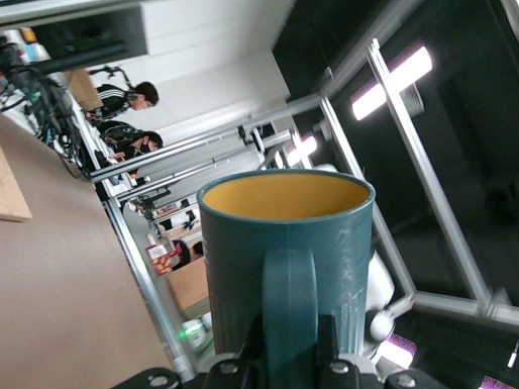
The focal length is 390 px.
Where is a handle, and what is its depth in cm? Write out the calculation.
Location: (289, 270)
Endpoints: (265, 338), (316, 338)
Span in pixels = 316 - 265 = 51 px
True span ≈ 1.7 cm
Distance from the camera = focal length · true span / span in pixels = 390 · 1.7 / 51 = 13.0 cm
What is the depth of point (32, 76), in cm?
107.2
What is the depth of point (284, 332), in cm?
12.4
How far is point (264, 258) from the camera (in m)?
0.142
